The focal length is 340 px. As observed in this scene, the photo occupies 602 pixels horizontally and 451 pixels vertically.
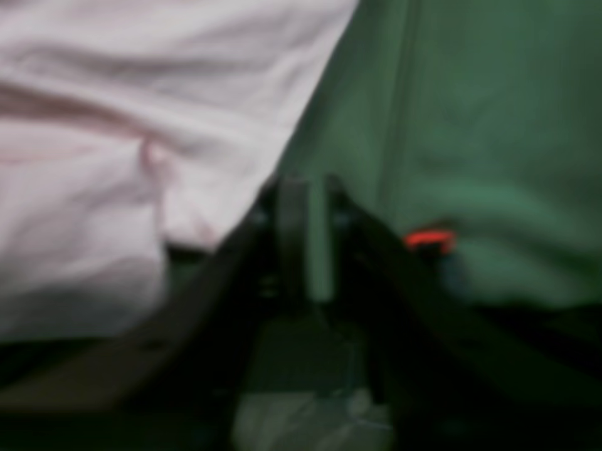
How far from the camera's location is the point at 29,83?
0.17 metres

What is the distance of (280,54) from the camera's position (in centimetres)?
18.4

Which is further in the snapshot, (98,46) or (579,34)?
(579,34)

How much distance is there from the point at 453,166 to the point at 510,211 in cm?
4.9

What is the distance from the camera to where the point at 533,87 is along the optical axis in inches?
8.49

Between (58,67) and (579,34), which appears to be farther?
(579,34)

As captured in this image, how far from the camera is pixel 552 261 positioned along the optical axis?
22.2 cm

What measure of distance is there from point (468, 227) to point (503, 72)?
10.1 cm

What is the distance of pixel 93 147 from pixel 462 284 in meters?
0.22

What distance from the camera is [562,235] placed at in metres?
0.22

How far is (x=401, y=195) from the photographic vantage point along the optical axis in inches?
8.03

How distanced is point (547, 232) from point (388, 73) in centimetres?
14.7

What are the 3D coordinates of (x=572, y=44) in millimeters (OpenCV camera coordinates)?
(180, -120, 219)

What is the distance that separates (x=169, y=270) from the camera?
18.1 centimetres

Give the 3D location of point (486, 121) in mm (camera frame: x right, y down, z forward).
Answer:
(117, -65, 211)

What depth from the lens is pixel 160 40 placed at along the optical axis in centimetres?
17.6

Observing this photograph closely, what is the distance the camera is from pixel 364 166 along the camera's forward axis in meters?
0.20

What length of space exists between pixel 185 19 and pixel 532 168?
224 millimetres

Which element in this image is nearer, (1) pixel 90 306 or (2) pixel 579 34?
(1) pixel 90 306

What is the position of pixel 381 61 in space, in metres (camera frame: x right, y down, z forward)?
(0.047, -0.095, 0.198)

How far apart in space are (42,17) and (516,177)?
0.28 meters
